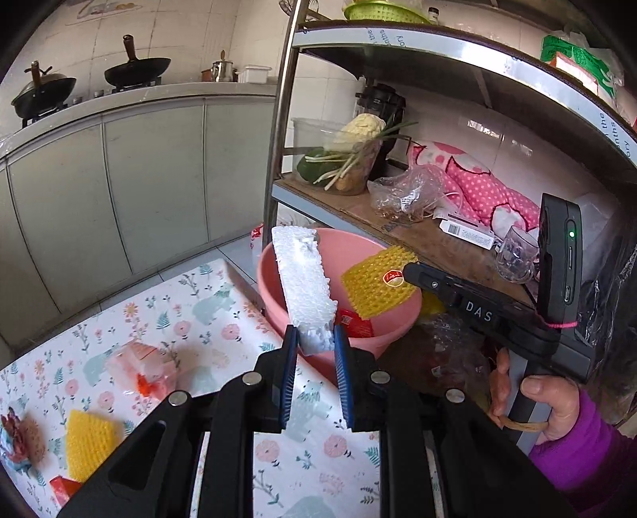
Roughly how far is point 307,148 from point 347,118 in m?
0.429

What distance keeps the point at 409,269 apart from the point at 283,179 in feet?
1.545

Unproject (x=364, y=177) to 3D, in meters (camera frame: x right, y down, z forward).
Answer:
(0.111, -0.222, 0.542)

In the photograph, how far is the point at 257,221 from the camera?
1.263 metres

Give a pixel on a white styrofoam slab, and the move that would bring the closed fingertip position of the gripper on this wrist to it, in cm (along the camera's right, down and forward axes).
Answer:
(304, 279), offset (-0.8, -3.0, 1.6)

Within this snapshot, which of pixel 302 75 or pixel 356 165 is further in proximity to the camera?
pixel 302 75

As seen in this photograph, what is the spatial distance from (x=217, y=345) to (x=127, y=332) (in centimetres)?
12.1

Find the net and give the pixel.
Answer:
(376,281)

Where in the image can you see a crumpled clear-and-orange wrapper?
(143,366)

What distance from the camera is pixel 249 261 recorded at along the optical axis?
3.685 ft

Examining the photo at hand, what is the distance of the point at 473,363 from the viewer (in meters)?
0.502

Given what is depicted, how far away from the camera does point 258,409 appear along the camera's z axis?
2.70 inches

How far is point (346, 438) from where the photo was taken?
190 mm

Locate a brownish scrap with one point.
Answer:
[20, 438]

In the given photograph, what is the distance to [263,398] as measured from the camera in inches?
2.87

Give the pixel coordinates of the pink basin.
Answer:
(398,318)

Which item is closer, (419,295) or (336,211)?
(419,295)

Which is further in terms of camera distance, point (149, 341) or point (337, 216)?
point (337, 216)

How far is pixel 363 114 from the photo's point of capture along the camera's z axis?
467 mm

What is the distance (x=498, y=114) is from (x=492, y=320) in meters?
0.706

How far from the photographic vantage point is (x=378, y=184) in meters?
0.474

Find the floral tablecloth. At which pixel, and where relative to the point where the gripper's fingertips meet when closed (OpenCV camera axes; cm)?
[223, 318], offset (-11.4, 2.3, 14.7)

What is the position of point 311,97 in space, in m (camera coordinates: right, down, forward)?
(-0.028, -0.719, 0.834)
